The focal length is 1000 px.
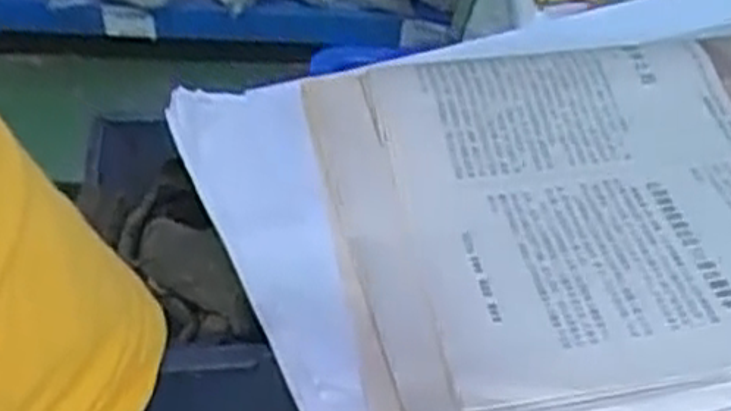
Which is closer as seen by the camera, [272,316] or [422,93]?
[272,316]

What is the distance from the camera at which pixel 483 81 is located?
1.361ft

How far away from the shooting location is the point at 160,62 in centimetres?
267.6

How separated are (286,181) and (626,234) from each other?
0.408 ft

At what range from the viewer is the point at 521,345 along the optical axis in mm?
282

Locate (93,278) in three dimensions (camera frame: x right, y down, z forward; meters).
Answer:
(-0.072, 0.020, 0.283)

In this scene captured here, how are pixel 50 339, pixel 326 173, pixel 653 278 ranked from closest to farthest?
pixel 50 339
pixel 653 278
pixel 326 173

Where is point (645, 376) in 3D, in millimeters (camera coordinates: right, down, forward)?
(77, 47, 264)

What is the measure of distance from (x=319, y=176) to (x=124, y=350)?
12.1 cm

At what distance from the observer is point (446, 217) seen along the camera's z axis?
0.343 metres

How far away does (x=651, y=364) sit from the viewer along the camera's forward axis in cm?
26.9

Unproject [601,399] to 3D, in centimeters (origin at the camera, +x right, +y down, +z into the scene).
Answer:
(6.3, 5.2, 25.9)

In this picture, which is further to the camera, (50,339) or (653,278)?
(653,278)

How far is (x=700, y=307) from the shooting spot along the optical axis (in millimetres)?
292

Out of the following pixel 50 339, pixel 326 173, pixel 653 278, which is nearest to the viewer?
pixel 50 339

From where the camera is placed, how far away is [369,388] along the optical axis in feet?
0.937

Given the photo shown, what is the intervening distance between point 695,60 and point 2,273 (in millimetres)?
288

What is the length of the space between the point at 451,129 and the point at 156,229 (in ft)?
0.382

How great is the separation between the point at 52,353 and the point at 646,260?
0.176m

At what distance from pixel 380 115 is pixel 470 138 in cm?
4.2

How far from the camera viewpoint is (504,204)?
34.7cm

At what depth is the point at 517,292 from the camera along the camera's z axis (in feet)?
1.016
